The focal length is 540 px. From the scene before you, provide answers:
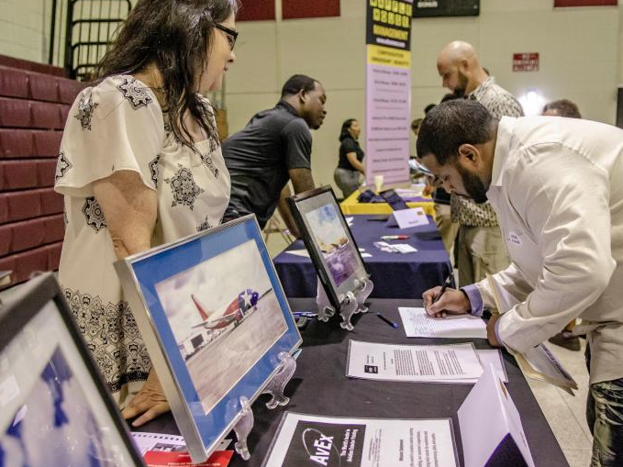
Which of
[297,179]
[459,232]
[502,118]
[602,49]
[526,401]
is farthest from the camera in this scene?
[602,49]

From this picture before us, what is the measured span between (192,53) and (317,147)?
844cm

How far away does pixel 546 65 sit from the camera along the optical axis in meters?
8.69

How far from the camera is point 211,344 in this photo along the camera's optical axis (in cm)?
81

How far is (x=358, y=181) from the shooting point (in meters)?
7.08

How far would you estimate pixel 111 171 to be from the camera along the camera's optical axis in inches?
37.6

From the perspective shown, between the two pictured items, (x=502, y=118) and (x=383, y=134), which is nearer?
(x=502, y=118)

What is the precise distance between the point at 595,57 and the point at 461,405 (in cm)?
928

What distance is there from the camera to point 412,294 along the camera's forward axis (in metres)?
2.14

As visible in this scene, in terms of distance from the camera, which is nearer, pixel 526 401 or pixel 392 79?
pixel 526 401

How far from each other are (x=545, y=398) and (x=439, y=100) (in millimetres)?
7175

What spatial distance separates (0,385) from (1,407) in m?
0.01

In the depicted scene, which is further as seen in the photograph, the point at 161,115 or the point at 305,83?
the point at 305,83

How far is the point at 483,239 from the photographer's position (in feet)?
9.31

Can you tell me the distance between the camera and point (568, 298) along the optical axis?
1.04 meters

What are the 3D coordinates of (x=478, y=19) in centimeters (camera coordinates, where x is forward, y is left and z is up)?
(872, -264, 337)

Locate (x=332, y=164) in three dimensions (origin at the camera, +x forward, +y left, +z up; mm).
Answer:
(9473, -367, 1185)

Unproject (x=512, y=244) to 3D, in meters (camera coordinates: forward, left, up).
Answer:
(1.33, -0.49, -0.03)

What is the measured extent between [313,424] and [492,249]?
2.17 metres

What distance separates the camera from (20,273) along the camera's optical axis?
13.9 feet

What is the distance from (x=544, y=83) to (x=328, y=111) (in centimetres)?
347

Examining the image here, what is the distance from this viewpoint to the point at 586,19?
8.52m

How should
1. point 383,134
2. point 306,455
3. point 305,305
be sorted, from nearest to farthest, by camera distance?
point 306,455 → point 305,305 → point 383,134
